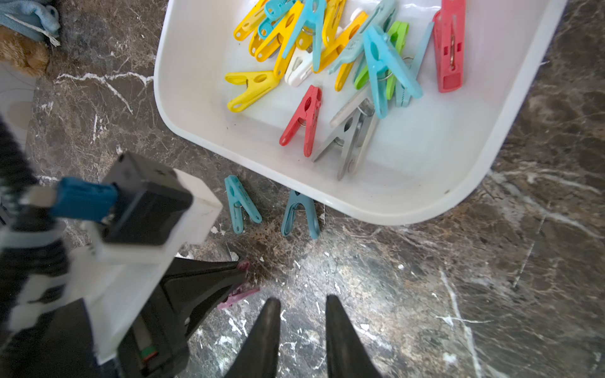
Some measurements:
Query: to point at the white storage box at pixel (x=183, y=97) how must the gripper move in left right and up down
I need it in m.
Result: 0.111 metres left / 0.070 metres up
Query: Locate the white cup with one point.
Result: This photo doesn't show any white cup.
